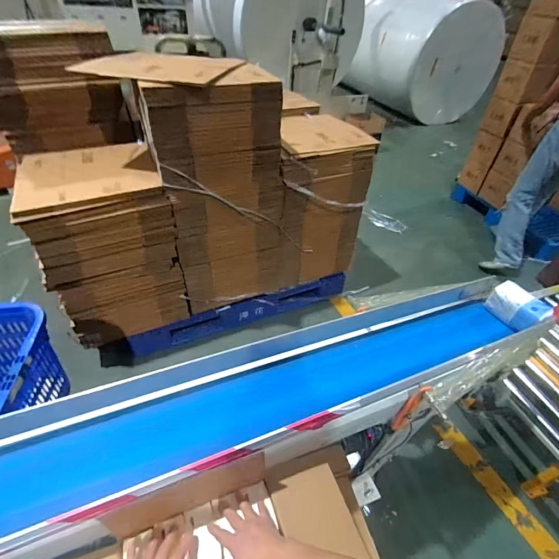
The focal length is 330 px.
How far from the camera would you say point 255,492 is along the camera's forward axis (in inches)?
23.54

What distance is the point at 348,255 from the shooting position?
192.3 centimetres

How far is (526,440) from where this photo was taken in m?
1.421

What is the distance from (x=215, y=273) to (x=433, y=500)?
1.359m

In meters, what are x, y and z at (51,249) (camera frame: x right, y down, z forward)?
(-0.855, -0.113, 1.253)

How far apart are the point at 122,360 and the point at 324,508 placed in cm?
141.1

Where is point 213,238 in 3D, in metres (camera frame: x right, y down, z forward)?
(-0.305, -0.186, 1.527)

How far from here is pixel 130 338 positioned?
1.640 m

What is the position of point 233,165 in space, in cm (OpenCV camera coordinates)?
(-19.1, -46.8, 137.0)

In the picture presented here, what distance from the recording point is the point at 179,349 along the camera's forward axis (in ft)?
5.752

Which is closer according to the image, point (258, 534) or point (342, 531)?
point (258, 534)

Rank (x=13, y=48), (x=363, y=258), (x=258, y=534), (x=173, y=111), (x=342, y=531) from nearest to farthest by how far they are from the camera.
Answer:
1. (x=258, y=534)
2. (x=342, y=531)
3. (x=173, y=111)
4. (x=13, y=48)
5. (x=363, y=258)

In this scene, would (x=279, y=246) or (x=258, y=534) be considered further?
(x=279, y=246)

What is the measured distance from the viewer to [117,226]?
1319 millimetres

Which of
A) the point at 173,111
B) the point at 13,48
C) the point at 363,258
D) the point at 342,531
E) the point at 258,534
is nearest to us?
the point at 258,534

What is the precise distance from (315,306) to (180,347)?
809 mm

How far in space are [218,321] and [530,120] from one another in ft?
7.967

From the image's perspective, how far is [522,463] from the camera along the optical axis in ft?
4.654

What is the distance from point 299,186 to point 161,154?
0.612 metres

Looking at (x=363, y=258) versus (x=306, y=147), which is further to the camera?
(x=363, y=258)

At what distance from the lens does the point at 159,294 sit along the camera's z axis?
1600mm

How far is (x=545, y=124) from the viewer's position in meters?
1.908

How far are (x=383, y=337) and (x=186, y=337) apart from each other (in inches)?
46.14
